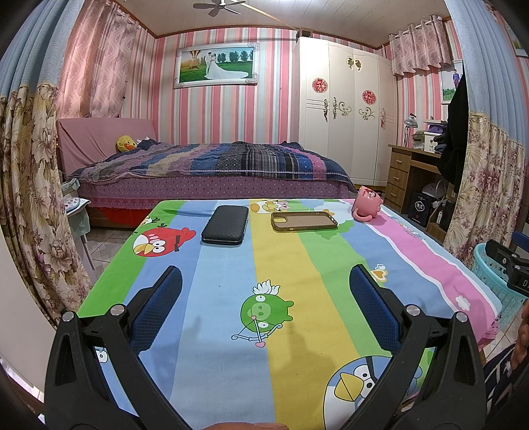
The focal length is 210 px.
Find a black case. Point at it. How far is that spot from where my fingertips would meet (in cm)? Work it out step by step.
Where the fingertips would meet: at (264, 263), depth ~ 13.1 cm
Black case: at (224, 227), depth ~ 40.8 cm
Forward = object depth - fingertip depth = 40.8 - 13.1 = 27.7 cm
Right of the fingertips ~ -8.0 cm
Down from the fingertips ~ 0.0 cm
Straight-line distance = sqrt(forward**2 + right**2 + down**2) = sqrt(27.7**2 + (-8.0)**2 + 0.0**2) = 28.8 cm
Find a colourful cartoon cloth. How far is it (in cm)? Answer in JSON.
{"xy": [265, 335], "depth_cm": 19.7}
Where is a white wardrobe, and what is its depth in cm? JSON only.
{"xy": [347, 87], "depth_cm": 226.0}
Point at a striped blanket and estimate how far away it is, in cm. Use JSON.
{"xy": [304, 160], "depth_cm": 128.5}
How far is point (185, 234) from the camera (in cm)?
40.3
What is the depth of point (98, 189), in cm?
114.3
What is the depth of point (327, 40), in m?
2.010
